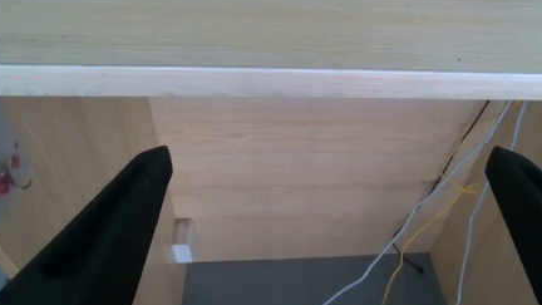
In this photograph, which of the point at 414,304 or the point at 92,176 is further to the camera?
the point at 414,304

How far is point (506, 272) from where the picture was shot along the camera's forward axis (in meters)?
0.833

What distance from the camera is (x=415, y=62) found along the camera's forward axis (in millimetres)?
232

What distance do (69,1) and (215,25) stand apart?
98 millimetres

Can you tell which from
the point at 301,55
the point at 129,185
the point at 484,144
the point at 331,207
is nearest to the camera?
the point at 129,185

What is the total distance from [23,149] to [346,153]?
63.2 centimetres

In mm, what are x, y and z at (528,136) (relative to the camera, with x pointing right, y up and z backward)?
(492, 31, -759)

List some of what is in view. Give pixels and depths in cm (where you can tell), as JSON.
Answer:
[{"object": "cables", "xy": [466, 256]}, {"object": "worktop", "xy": [276, 18], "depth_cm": 26.2}]

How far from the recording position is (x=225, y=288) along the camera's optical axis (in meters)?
1.102

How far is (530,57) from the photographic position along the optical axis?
0.238m

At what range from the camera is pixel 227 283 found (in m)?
1.111

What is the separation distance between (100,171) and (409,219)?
799 millimetres

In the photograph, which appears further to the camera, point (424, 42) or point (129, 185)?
point (424, 42)

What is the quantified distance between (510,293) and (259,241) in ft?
2.007

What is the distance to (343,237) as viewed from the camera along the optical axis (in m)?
1.117

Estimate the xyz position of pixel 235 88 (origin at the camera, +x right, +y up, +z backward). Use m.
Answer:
(-0.020, 0.034, -0.231)

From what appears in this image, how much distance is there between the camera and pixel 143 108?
734 mm

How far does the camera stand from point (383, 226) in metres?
1.098
